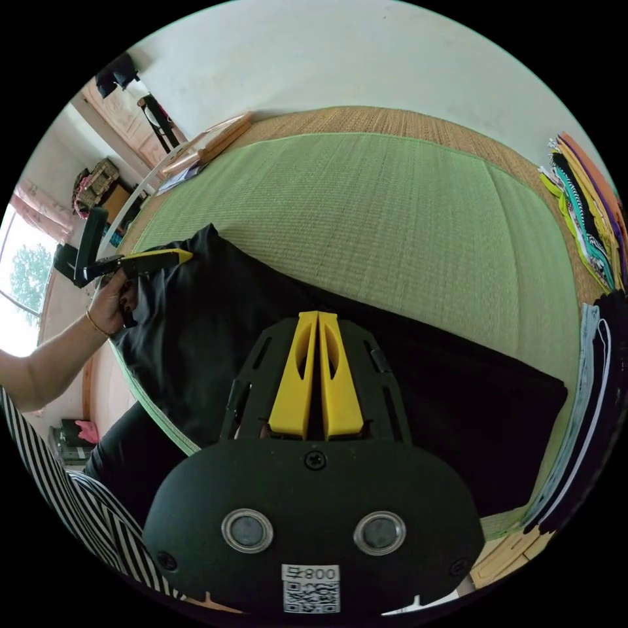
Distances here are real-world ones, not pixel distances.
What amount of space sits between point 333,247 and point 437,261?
13.6cm

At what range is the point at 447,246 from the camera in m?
0.197

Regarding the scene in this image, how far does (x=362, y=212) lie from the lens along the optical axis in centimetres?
24.3

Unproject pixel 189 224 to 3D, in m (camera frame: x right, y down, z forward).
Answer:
(-0.322, -0.238, 0.361)

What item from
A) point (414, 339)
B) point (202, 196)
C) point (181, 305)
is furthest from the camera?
point (202, 196)

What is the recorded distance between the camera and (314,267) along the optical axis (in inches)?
9.31

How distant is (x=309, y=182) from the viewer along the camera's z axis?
0.954ft

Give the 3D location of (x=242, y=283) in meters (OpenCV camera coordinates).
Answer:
(-0.103, -0.049, 0.237)

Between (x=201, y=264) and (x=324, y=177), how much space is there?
27.2cm

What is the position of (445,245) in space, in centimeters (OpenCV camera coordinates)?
(16.9, -9.8, 19.8)

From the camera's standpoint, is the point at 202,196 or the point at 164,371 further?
the point at 202,196

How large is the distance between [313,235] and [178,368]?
0.286m

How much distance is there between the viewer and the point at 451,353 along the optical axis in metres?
0.163

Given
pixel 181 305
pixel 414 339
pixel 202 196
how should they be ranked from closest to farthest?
pixel 414 339 → pixel 181 305 → pixel 202 196

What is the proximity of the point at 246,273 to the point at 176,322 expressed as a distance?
15.0 cm

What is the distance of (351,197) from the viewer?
0.255 meters

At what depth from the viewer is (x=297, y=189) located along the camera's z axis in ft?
0.961

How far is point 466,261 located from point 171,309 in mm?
453

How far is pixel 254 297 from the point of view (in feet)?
0.747

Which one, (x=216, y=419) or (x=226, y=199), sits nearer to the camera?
(x=216, y=419)

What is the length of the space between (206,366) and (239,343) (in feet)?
0.211

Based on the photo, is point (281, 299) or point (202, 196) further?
point (202, 196)

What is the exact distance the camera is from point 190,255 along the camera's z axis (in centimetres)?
28.3
